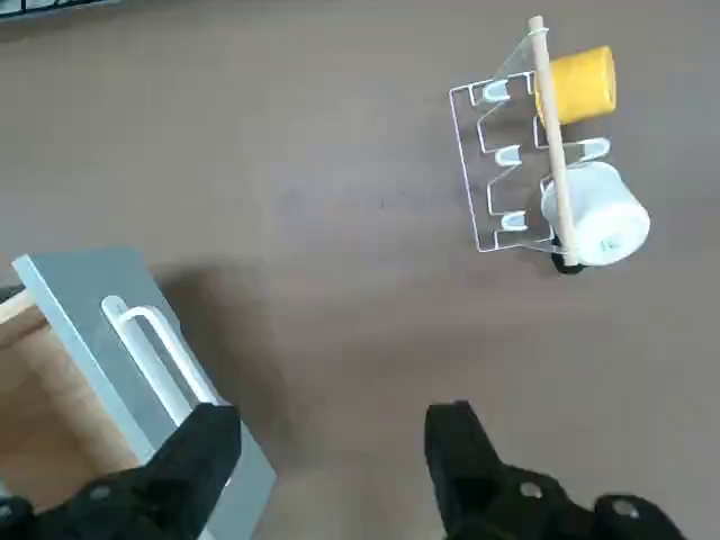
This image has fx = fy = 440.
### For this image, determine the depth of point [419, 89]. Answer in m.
0.60 meters

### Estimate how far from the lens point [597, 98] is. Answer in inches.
17 inches

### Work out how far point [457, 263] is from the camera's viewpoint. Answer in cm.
63 centimeters

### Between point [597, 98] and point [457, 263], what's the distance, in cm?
27 centimeters

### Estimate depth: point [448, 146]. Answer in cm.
61 centimeters

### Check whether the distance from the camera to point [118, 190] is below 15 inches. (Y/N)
N

